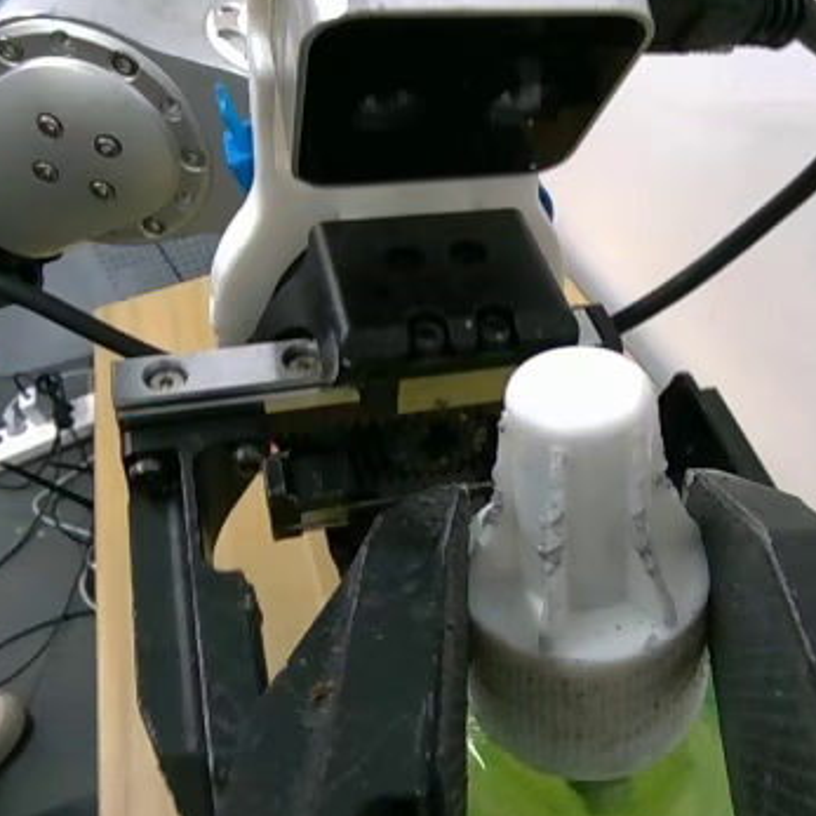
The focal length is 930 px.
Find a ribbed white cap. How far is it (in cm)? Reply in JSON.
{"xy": [586, 553], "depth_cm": 8.4}
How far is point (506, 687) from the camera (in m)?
0.089
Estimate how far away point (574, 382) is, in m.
0.087
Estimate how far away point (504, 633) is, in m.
0.086
